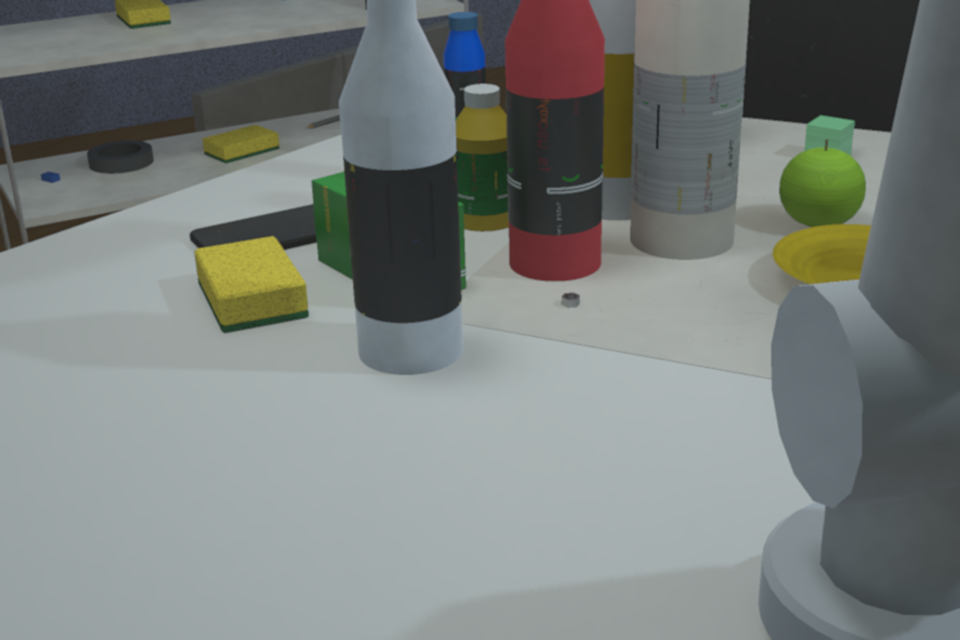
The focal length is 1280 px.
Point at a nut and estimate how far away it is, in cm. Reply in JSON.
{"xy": [570, 300], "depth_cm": 97.5}
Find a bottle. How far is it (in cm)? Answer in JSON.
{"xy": [482, 160], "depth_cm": 109.5}
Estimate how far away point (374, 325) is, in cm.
88.0
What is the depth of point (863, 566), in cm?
59.3
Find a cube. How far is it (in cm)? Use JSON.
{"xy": [830, 131], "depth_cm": 124.6}
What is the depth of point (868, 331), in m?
0.534
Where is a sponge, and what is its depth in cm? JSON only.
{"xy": [251, 284], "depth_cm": 96.1}
